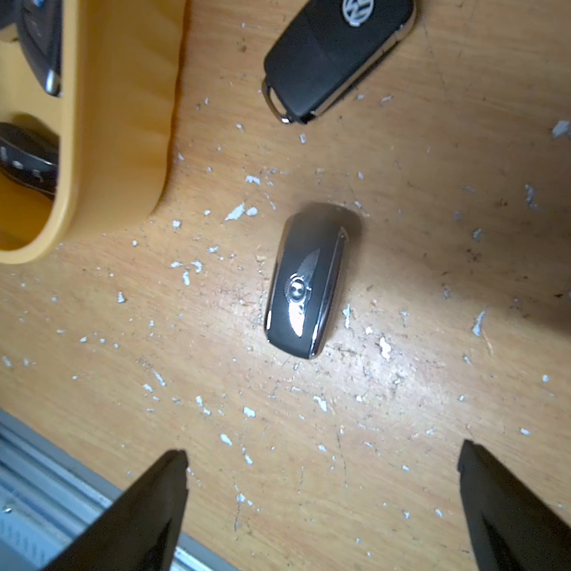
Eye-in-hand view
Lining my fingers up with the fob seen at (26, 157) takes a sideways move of 17.2 centimeters left.
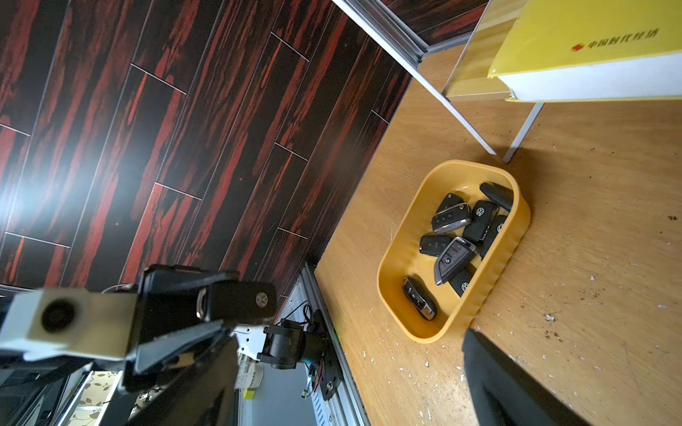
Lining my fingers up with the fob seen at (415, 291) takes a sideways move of 11.7 centimeters right.
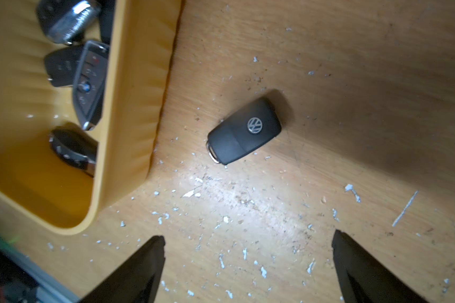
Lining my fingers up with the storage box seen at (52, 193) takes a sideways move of 19.1 centimeters left.
